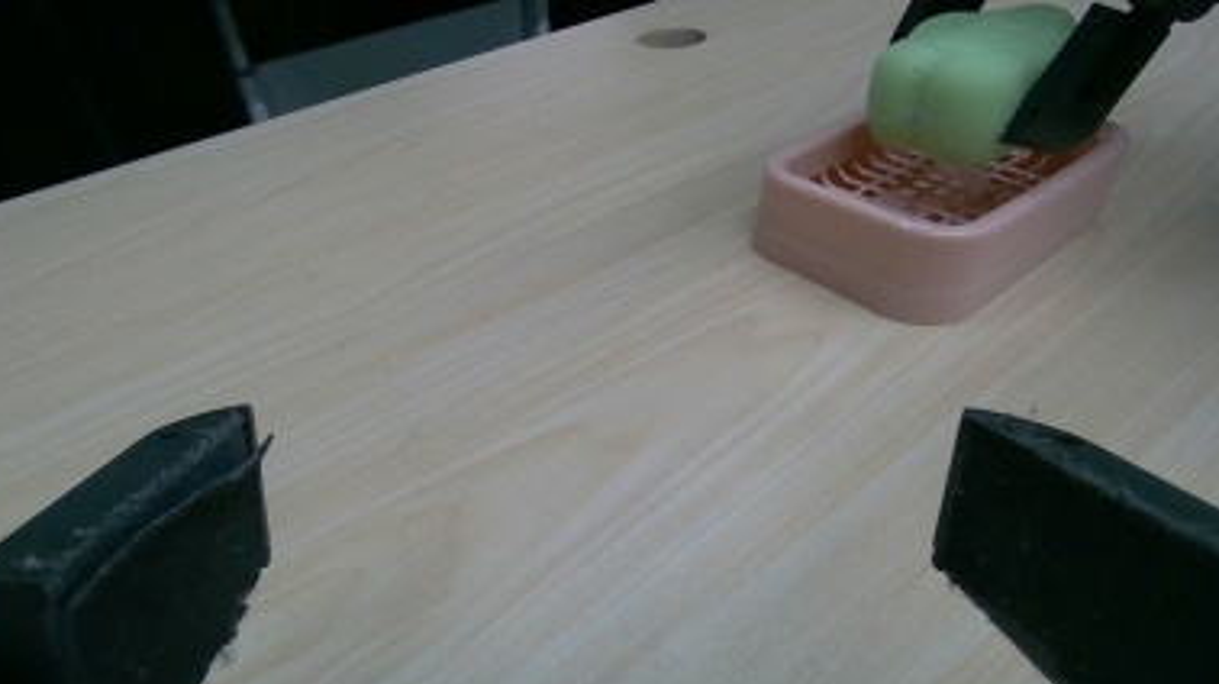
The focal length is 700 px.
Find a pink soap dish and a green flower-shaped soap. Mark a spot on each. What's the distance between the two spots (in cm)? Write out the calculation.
Pink soap dish: at (917, 233), depth ≈ 22.1 cm
Green flower-shaped soap: at (952, 75), depth ≈ 22.5 cm
Gap in the image plane ≈ 5.4 cm
Depth gap = 22.5 − 22.1 = 0.4 cm
Total distance = √(gap in the image plane² + depth gap²) = √(5.4² + 0.4²) = 5.4 cm
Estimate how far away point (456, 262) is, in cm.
29.2
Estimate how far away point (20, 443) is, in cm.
23.5
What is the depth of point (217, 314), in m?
0.280
